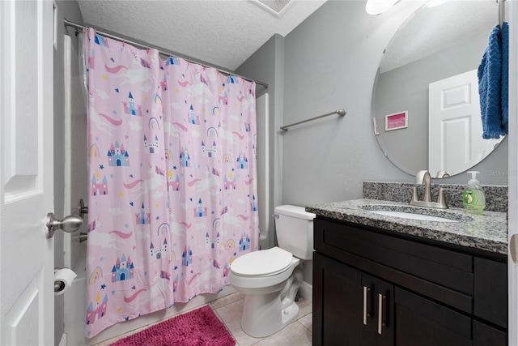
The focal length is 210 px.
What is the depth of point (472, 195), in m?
0.874
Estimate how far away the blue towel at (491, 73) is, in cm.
70.6
